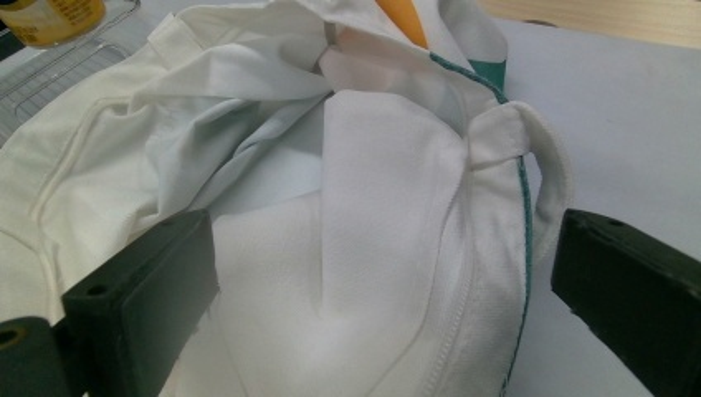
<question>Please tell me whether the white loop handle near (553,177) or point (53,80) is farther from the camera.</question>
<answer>Point (53,80), by depth.</answer>
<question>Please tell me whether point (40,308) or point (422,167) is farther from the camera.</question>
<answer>Point (40,308), by depth.</answer>
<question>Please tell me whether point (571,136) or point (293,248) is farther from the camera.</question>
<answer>Point (571,136), by depth.</answer>
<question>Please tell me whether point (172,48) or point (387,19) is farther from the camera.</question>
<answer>Point (172,48), by depth.</answer>
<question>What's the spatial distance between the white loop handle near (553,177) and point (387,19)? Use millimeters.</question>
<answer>It's about 125 millimeters.</answer>
